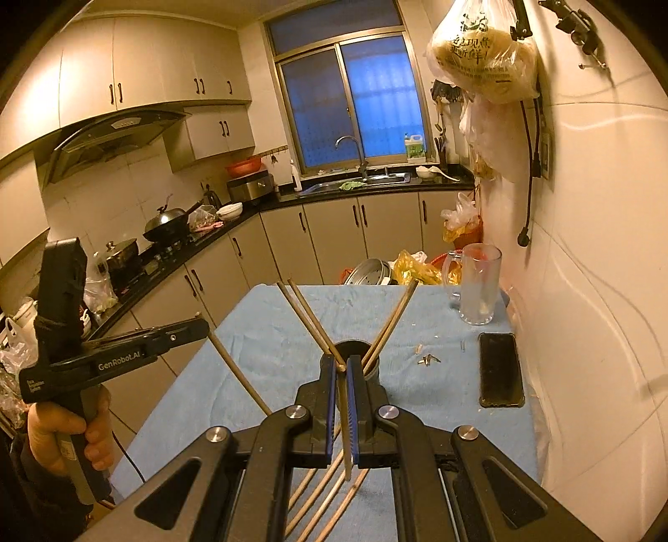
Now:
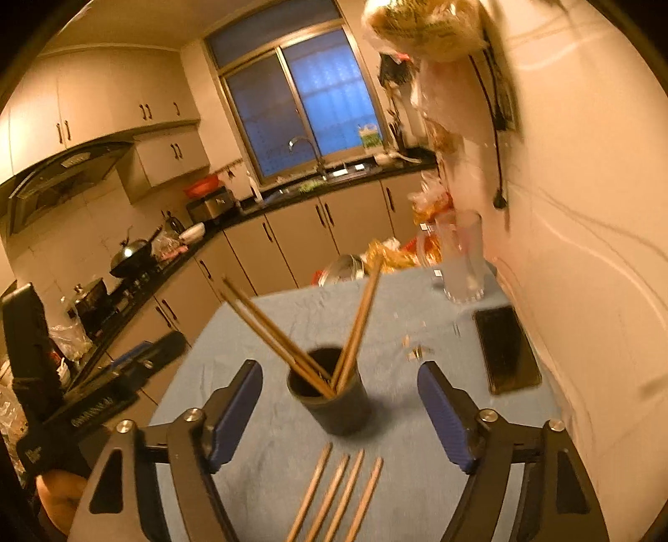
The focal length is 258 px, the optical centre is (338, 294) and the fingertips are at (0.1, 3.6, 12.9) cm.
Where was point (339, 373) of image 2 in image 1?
[362, 365]
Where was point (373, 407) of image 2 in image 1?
[385, 397]
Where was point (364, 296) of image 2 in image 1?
[397, 306]
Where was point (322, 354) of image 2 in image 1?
[347, 346]
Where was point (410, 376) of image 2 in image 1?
[417, 377]
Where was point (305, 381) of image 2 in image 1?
[335, 366]
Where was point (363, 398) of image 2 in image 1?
[377, 387]
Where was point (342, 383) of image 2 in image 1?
[363, 373]
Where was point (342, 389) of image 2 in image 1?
[362, 378]
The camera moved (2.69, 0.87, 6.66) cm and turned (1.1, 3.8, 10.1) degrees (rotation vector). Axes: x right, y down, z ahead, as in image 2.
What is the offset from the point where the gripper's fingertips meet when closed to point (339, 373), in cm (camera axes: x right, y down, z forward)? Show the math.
In image 1: (362, 365)
Lens distortion: too large to triangulate
Estimated depth ~ 28.1 cm
Right of the camera ~ 0.1 cm
Down from the camera ~ 8.9 cm
Offset = (right, down, depth) - fingertips = (0.1, 8.9, 28.1) - (0.1, 3.6, 12.9) = (0.0, 5.3, 15.2) cm
Between the fingers? no
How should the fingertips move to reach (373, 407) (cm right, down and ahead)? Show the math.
In image 1: (385, 397)
Lens distortion: too large to triangulate
Estimated depth ~ 31.5 cm
Right of the camera ~ 4.7 cm
Down from the camera ~ 15.0 cm
Offset = (right, down, depth) - fingertips = (4.7, 15.0, 31.5) - (0.1, 3.6, 12.9) = (4.6, 11.4, 18.6) cm
Between the fingers? no
